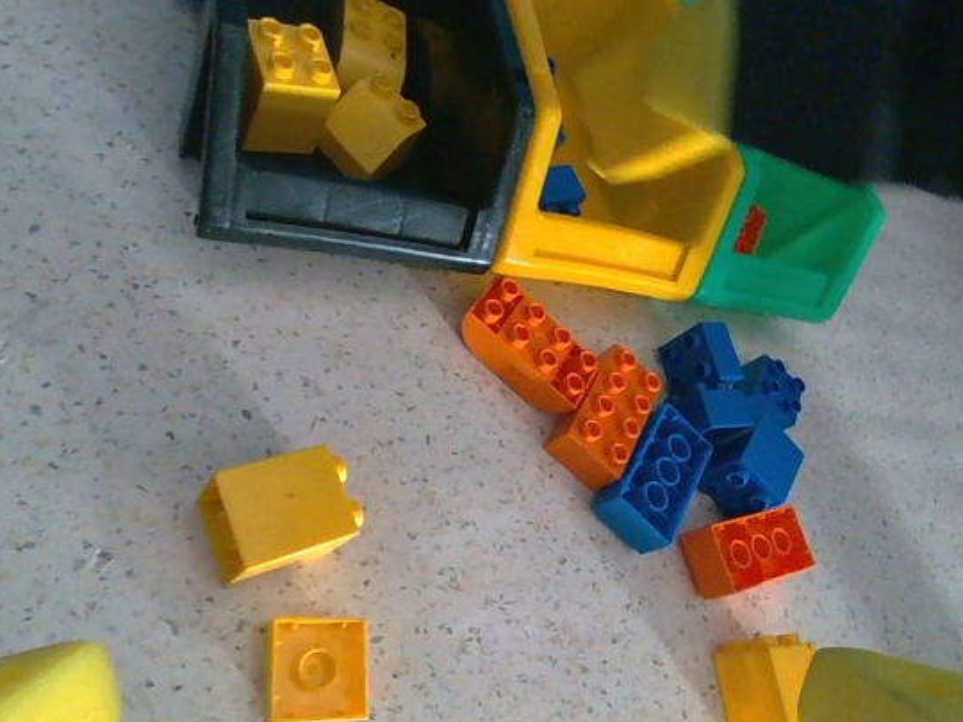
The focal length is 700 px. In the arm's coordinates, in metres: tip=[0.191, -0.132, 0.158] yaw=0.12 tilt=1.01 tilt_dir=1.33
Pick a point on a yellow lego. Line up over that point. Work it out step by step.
Yellow lego: pixel (275, 512)
Where the gripper would land: (218, 716)
Error right in the picture ≈ 0.002 m
Error up in the picture ≈ 0.057 m
Picture right, in the arm's axes = (cos(yaw), sin(yaw)) = (cos(0.12), sin(0.12)) = (0.993, 0.120)
Picture up, in the arm's axes = (-sin(yaw), cos(yaw)) = (-0.120, 0.993)
Move = error right × picture right + error up × picture up = 0.002 × (0.993, 0.120) + 0.057 × (-0.120, 0.993) = (-0.005, 0.057) m
Goal = tip + move = (0.191, -0.132) + (-0.005, 0.057) = (0.186, -0.075) m
Distance to move = √((-0.005)² + 0.057²) = 0.057 m
Lined up before moving (within 0.02 m)? 0.057 ≥ 0.02, so no
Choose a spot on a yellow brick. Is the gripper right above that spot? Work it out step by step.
Yellow brick: pixel (295, 90)
Where the gripper would land: (218, 716)
Error right in the picture ≈ -0.014 m (as if seen from straight overhead; perspective puts the point's pixel right of the landing spot)
Error up in the picture ≈ 0.221 m
Picture right, in the arm's axes = (cos(yaw), sin(yaw)) = (cos(0.12), sin(0.12)) = (0.993, 0.120)
Picture up, in the arm's axes = (-sin(yaw), cos(yaw)) = (-0.120, 0.993)
Move = error right × picture right + error up × picture up = -0.014 × (0.993, 0.120) + 0.221 × (-0.120, 0.993) = (-0.040, 0.218) m
Goal = tip + move = (0.191, -0.132) + (-0.040, 0.218) = (0.151, 0.086) m
Distance to move = √((-0.040)² + 0.218²) = 0.222 m
Lined up (within 0.02 m)? 0.222 ≥ 0.02, so no
